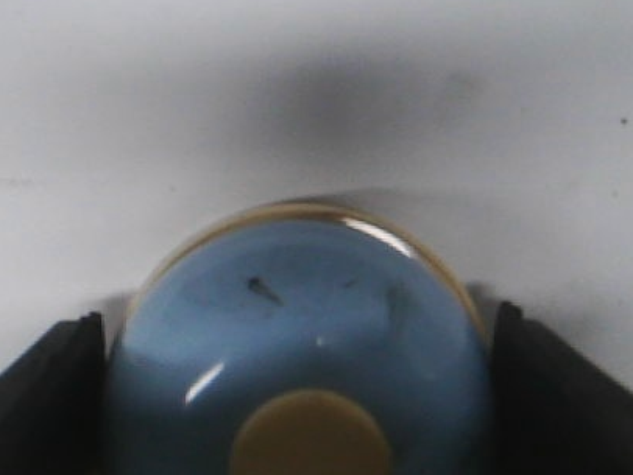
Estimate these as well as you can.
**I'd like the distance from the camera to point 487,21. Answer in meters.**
0.14 meters.

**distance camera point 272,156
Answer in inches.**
5 inches.

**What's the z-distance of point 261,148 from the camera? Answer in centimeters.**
13 centimeters.

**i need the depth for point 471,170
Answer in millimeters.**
136 millimeters.

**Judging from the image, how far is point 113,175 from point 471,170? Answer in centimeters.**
6 centimeters.

